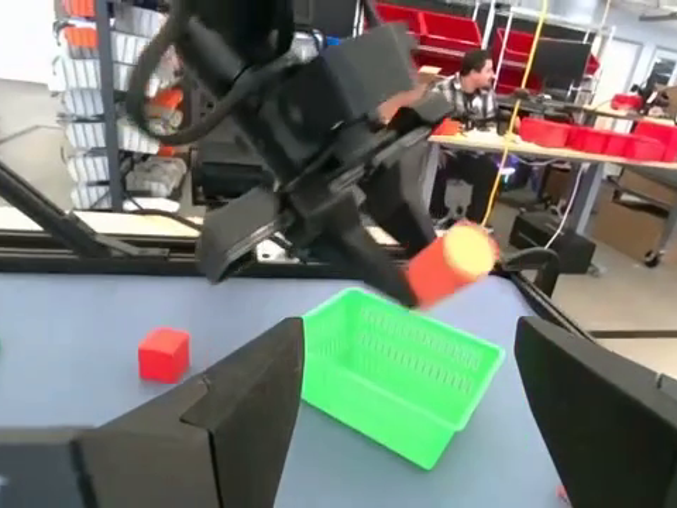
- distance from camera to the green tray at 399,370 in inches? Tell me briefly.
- Depth: 15.8 inches.
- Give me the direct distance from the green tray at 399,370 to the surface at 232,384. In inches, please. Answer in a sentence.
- It's about 13.7 inches.
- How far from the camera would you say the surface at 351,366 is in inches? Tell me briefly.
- About 16.5 inches.
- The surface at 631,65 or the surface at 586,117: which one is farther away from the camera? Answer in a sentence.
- I think the surface at 631,65.
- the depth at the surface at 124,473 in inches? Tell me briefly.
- Roughly 1.7 inches from the viewpoint.
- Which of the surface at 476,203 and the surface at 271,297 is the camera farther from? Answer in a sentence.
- The surface at 476,203 is more distant.
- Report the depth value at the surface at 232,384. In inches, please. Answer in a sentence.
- The camera is 2.8 inches from the surface at 232,384.
